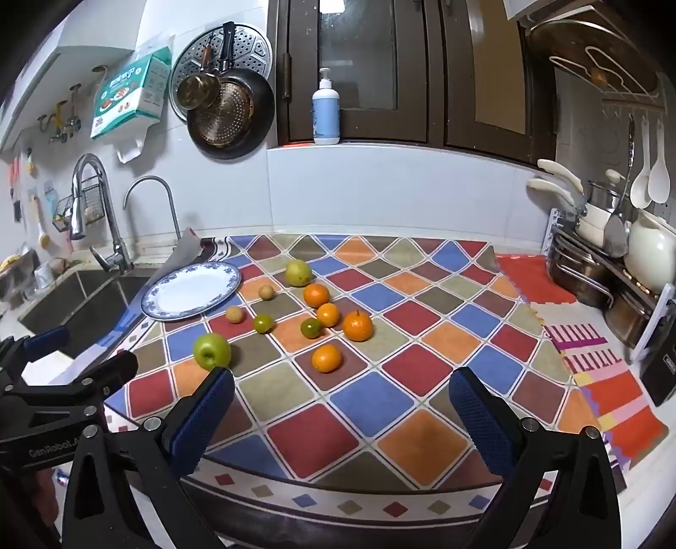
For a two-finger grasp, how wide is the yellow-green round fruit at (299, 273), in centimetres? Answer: Approx. 4.7 centimetres
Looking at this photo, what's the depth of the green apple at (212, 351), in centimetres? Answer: Approx. 27.8 centimetres
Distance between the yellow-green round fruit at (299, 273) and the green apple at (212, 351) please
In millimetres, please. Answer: Approx. 218 millimetres
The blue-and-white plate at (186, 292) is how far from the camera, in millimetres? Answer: Approx. 460 millimetres
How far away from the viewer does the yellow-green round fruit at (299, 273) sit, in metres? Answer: Approx. 0.453 metres
